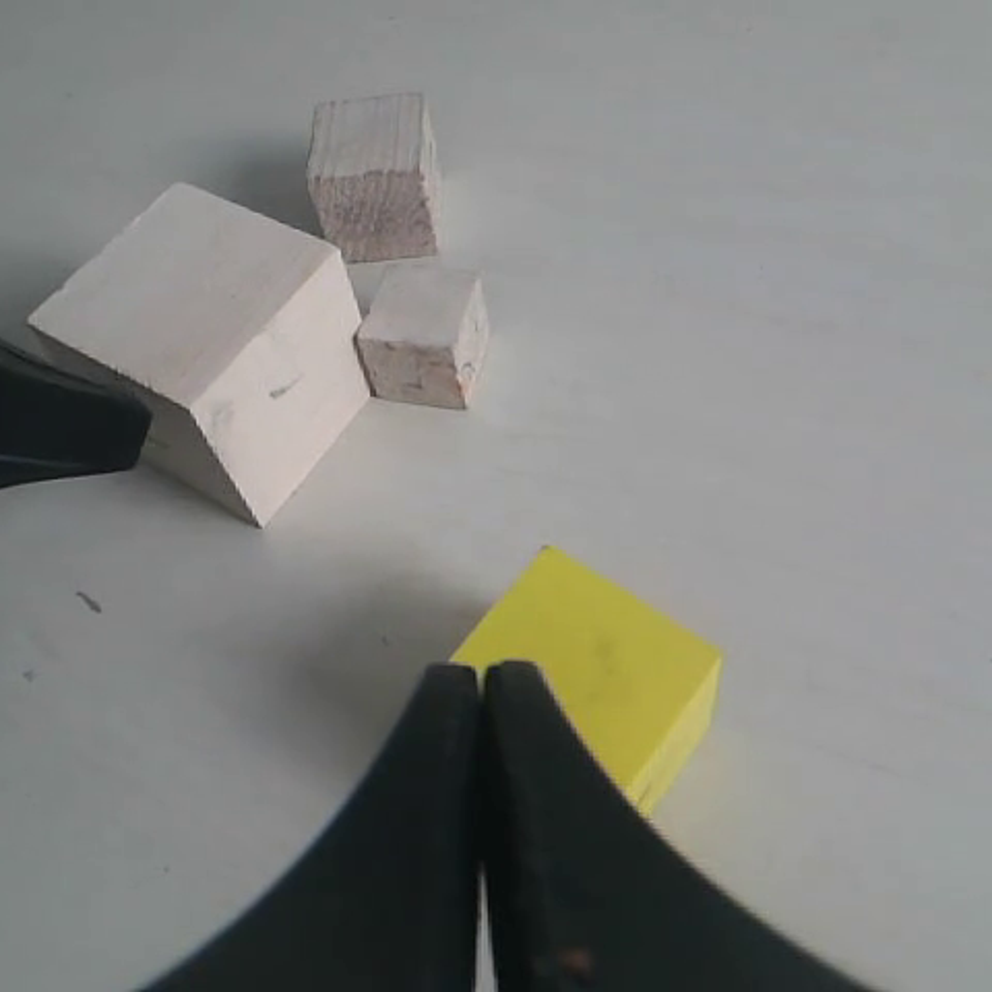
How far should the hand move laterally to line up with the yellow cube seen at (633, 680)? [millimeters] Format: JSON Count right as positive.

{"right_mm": 45}

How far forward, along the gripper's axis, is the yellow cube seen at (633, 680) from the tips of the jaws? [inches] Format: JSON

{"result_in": 5}

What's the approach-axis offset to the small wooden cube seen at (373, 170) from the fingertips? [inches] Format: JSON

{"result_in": 13}

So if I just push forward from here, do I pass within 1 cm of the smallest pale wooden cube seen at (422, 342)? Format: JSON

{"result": false}

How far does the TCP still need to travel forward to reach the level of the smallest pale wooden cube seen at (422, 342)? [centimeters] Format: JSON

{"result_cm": 27}

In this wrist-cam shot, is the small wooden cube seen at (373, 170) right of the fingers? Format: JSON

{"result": false}

